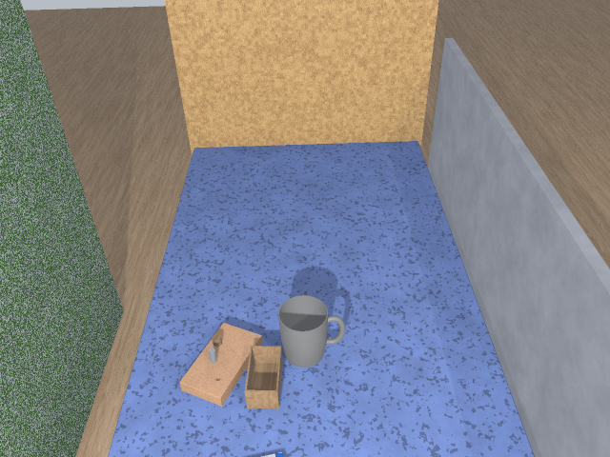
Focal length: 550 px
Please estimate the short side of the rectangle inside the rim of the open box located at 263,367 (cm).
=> 4.6 cm
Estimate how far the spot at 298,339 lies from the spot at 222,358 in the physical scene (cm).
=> 14.1 cm
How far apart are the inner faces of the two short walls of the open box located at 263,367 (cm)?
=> 8.4 cm
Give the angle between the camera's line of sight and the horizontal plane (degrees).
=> 38°
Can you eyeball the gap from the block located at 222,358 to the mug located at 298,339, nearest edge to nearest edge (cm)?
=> 4.0 cm
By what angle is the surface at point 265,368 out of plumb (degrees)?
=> 90°
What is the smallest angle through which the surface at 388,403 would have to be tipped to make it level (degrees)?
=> 0°
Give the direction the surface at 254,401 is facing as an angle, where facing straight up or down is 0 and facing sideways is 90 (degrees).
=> 90°
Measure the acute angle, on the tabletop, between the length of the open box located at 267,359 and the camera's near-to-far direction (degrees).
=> 3°
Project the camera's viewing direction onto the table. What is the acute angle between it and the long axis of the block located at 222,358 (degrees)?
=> 25°
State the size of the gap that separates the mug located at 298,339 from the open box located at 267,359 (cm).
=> 0.5 cm
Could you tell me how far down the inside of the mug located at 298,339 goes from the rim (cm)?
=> 9.5 cm
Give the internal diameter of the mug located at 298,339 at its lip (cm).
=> 7.8 cm
